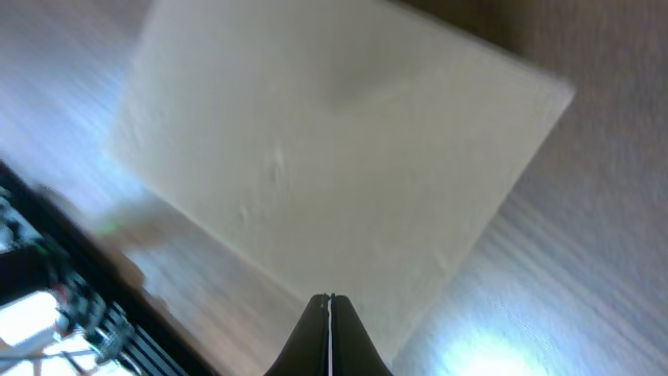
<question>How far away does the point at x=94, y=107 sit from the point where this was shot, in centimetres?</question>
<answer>36.3</answer>
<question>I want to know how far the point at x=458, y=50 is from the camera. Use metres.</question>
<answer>0.137</answer>
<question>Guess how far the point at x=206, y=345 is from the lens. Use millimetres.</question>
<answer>380</answer>
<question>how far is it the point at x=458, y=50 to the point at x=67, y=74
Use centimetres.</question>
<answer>41.8</answer>
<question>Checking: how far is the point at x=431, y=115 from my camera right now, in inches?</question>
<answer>5.6</answer>
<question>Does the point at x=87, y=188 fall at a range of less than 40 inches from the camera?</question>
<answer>Yes</answer>
